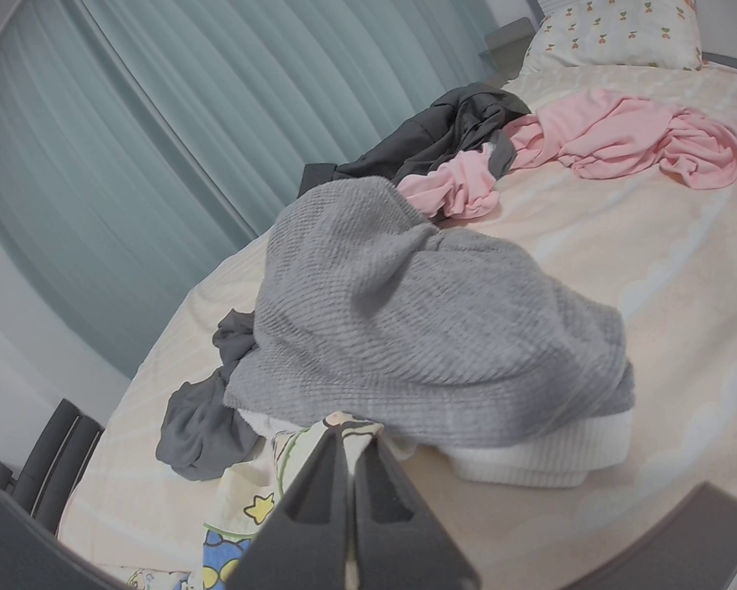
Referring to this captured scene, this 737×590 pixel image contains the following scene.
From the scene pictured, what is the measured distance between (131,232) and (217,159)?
66.6 cm

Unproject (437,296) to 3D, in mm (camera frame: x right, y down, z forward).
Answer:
(32, 1, 117)

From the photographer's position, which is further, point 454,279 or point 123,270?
point 123,270

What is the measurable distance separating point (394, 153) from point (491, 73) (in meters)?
1.439

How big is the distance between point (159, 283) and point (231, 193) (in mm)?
736

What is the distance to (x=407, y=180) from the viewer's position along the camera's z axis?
0.718 ft

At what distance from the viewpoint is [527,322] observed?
0.279 feet

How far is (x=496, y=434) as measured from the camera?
0.269 ft

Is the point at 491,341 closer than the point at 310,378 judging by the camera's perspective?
Yes

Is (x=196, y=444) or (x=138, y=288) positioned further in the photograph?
(x=138, y=288)

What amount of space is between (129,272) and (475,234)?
1.771m

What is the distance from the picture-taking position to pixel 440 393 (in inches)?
3.64

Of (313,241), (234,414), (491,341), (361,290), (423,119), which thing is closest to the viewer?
(491,341)

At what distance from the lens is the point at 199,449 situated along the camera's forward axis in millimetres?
152

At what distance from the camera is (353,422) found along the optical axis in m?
0.090

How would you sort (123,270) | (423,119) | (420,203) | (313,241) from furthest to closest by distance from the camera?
(123,270)
(423,119)
(420,203)
(313,241)

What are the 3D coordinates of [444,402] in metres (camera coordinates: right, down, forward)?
(0.029, 0.040, 0.091)

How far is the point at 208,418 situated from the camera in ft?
0.543

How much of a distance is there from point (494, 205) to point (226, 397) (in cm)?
27.6

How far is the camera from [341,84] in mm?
931

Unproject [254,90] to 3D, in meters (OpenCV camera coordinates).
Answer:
(-0.483, -0.900, 0.860)

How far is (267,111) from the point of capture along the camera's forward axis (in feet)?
3.030

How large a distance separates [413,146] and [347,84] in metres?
1.026
